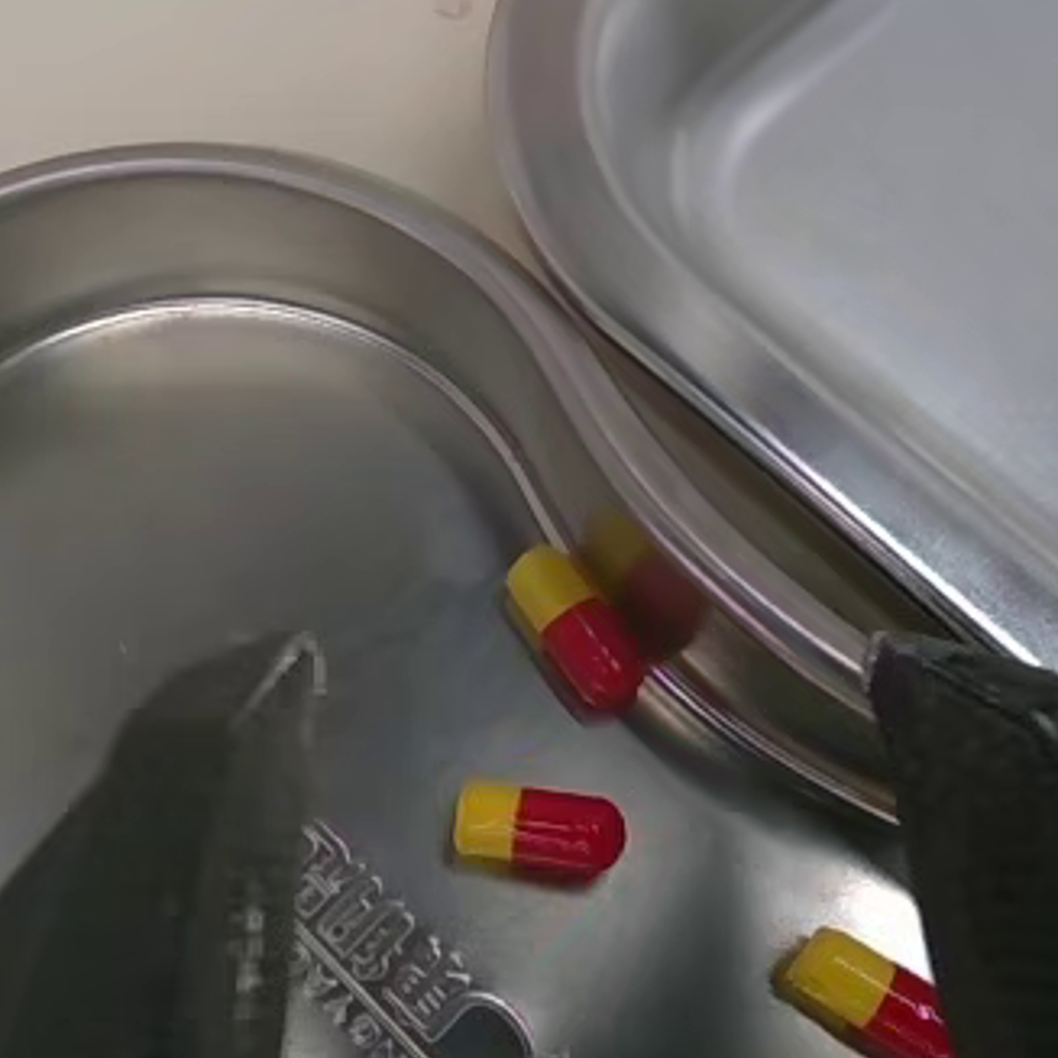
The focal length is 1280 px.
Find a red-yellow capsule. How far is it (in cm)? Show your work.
Position in the image: (564, 836)
Endpoints: (458, 818), (624, 846)
Size in pixels = √((624 − 458)² + (846 − 818)²) = 168 px
Real size ≈ 1.7 cm
Depth = focal length × real size ÷ size in pixels = 1280 × 1.7 ÷ 168 = 13.0 cm
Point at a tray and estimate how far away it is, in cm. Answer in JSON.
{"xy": [134, 409], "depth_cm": 15.7}
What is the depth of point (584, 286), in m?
0.134
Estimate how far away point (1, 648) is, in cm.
14.7
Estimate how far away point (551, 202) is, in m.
0.141
